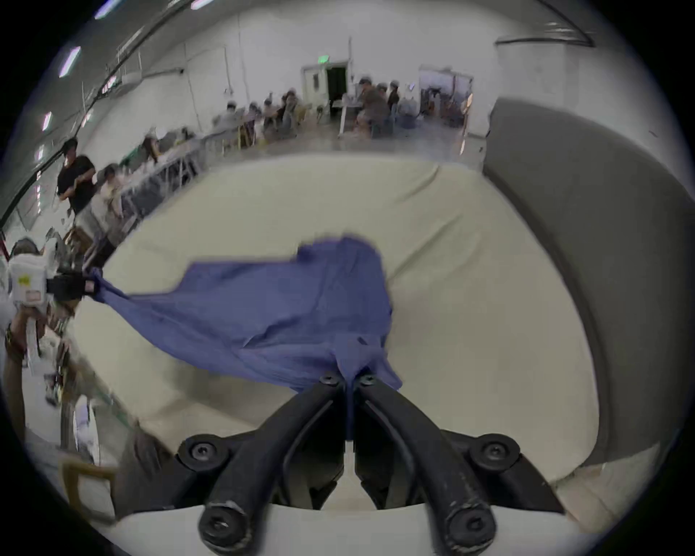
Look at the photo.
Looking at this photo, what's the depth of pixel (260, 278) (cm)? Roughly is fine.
41 centimeters
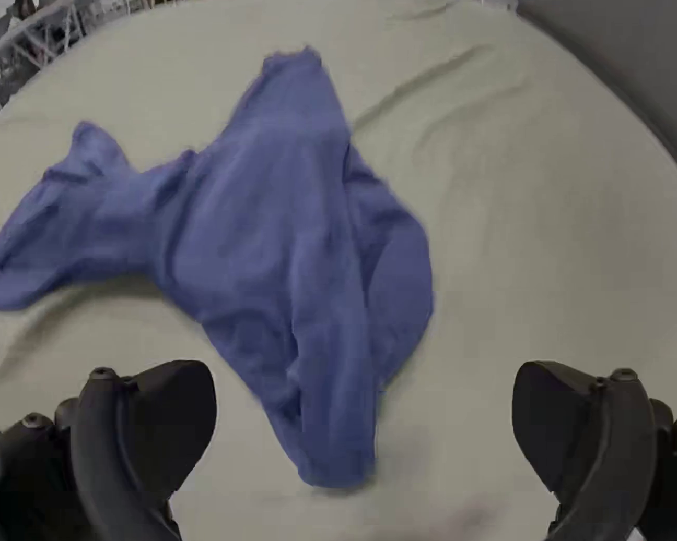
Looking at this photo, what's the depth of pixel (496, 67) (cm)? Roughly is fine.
39 centimeters
